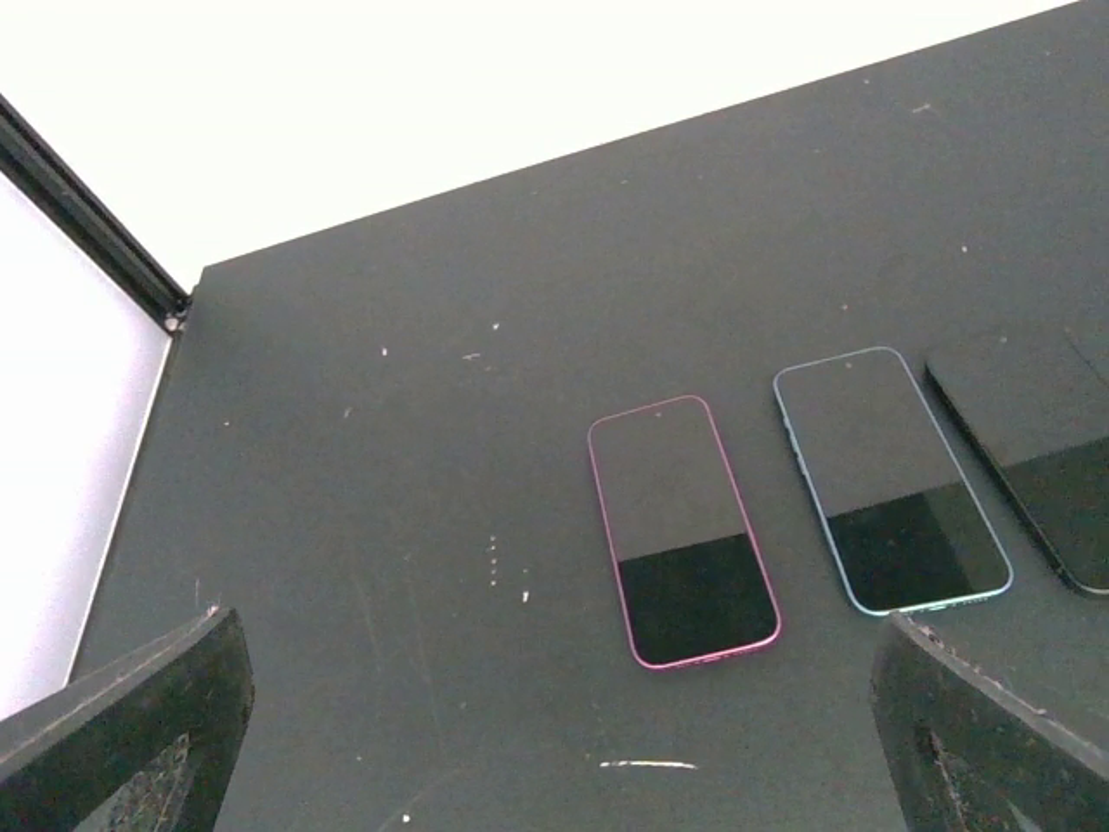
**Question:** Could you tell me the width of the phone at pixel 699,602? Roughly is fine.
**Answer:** 73 millimetres

